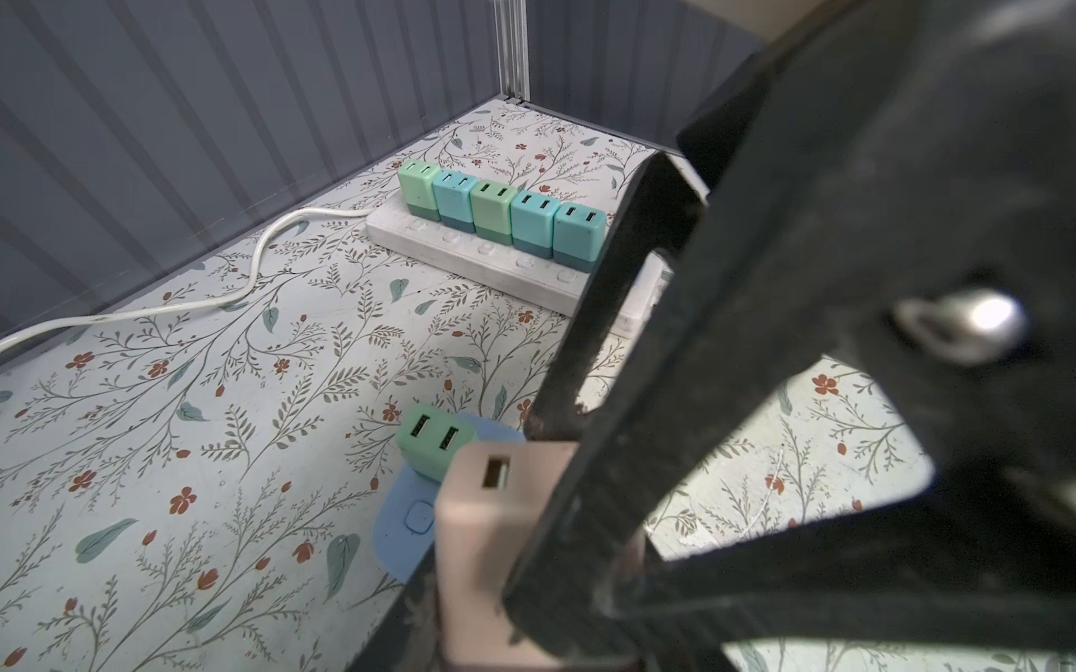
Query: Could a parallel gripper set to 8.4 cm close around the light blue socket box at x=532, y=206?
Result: Yes
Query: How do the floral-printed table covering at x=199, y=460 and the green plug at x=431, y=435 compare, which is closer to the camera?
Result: The green plug
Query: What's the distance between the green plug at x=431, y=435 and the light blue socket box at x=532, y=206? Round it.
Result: 8 in
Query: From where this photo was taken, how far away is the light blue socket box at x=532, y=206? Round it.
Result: 13 in
